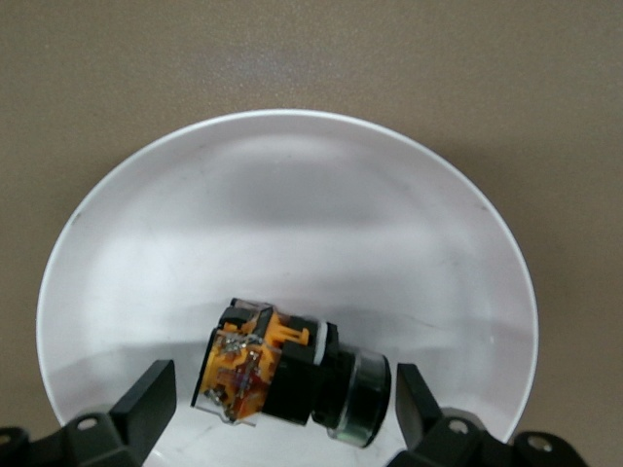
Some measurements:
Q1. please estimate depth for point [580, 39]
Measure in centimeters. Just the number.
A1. 13.0

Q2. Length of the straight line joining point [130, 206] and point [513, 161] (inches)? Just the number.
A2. 5.6

